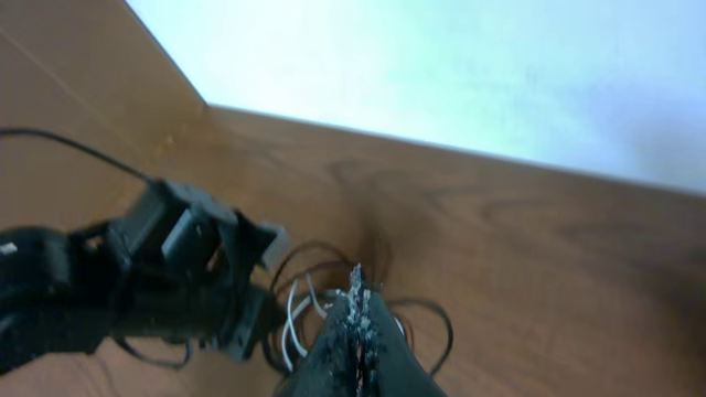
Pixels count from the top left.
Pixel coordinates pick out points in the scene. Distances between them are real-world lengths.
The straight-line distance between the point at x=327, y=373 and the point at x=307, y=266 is 52.7 cm.
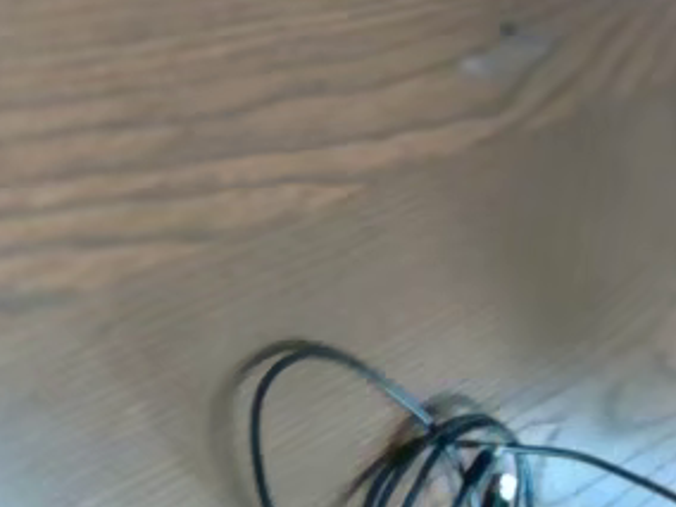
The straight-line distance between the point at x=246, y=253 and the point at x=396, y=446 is 13.5 cm.
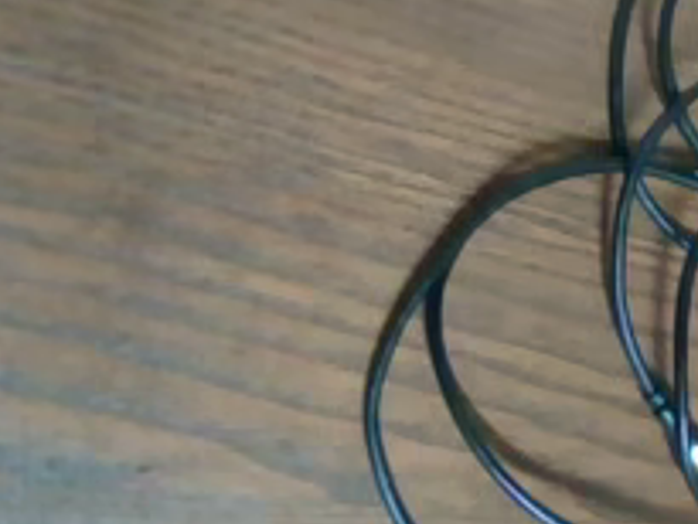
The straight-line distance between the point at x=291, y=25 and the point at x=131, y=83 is 4.8 cm.
